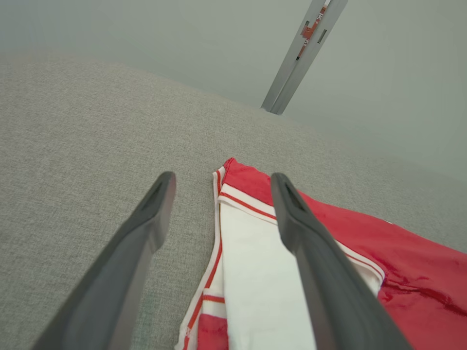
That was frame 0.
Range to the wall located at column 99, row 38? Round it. It's 24 inches away.
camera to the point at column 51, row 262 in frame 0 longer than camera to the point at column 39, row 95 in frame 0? No
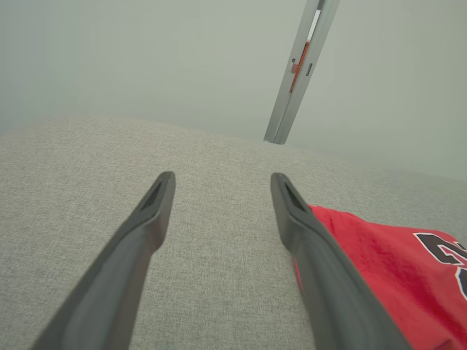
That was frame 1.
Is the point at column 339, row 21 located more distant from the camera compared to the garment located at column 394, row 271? Yes
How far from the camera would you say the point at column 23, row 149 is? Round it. Its depth is about 12 inches.
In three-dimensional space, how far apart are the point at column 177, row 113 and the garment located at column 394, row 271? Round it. 27 inches
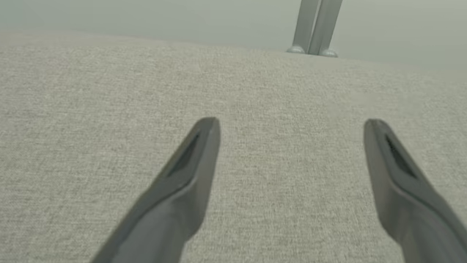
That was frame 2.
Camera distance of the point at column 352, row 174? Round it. Maybe 9 inches.
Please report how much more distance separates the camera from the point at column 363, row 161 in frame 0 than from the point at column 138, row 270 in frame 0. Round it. 14 inches farther.
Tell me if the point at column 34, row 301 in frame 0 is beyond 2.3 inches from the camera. Yes
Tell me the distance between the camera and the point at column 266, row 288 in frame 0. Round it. 7 inches or so.
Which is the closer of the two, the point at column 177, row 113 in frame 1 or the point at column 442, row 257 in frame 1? Going with the point at column 442, row 257 in frame 1.
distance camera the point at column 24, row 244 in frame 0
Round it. Roughly 6 inches from the viewpoint.
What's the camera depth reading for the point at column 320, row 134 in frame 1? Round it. About 31 inches.
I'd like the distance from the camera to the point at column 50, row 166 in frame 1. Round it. 11 inches, roughly.
